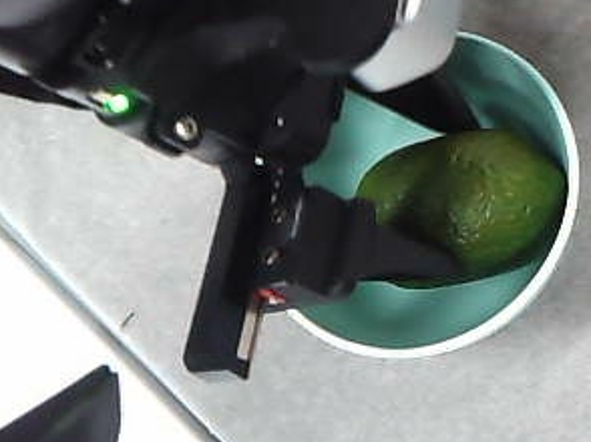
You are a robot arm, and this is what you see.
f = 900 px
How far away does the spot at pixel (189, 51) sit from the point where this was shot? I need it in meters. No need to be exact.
approximately 0.21 m
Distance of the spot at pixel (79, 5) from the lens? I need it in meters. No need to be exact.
approximately 0.19 m
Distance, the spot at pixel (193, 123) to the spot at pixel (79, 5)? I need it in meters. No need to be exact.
approximately 0.04 m
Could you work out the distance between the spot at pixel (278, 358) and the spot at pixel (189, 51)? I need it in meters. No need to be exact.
approximately 0.19 m
